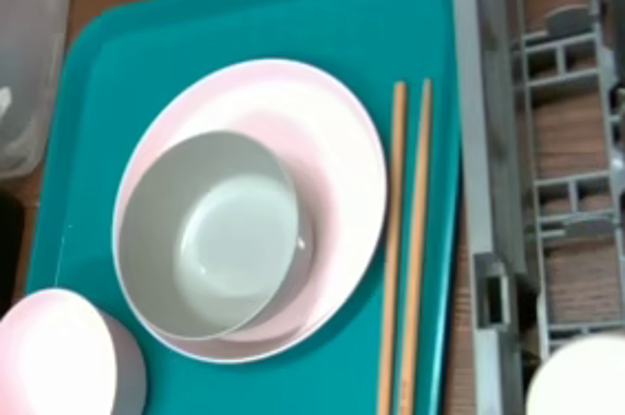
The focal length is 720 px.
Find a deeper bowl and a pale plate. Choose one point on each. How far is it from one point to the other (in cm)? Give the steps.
Deeper bowl: at (215, 226), depth ≈ 44.8 cm
Pale plate: at (270, 98), depth ≈ 43.7 cm
Difference across the image ≈ 8.4 cm
Depth difference = 44.8 − 43.7 = 1.1 cm
Distance = √(difference across the image² + depth difference²) = √(8.4² + 1.1²) = 8.5 cm
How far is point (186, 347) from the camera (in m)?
0.423
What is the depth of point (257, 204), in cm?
43.5
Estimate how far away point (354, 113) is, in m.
0.399
